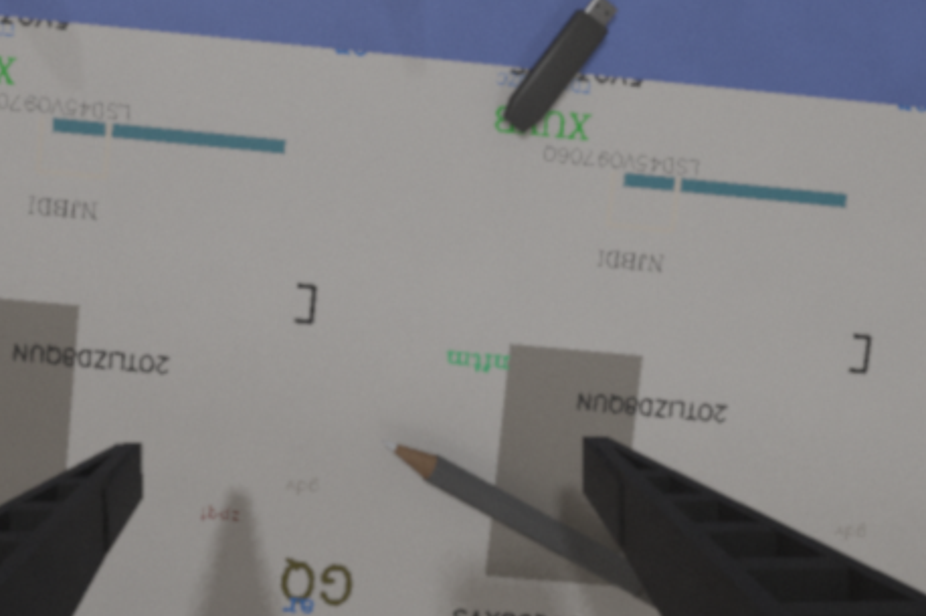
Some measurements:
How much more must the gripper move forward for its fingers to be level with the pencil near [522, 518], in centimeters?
7.1cm
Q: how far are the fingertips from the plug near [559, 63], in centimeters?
13.0cm
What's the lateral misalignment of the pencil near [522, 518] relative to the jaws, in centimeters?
4.8cm to the right
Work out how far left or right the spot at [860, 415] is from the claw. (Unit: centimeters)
15.4cm to the right
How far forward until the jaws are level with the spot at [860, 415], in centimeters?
8.3cm
